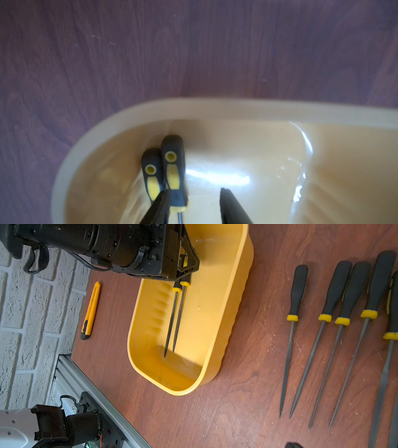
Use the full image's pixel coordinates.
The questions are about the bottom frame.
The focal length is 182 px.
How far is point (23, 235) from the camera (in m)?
0.140
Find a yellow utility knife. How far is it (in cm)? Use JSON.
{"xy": [91, 309], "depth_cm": 50.4}
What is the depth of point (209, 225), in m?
0.275
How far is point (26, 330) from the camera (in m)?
0.529
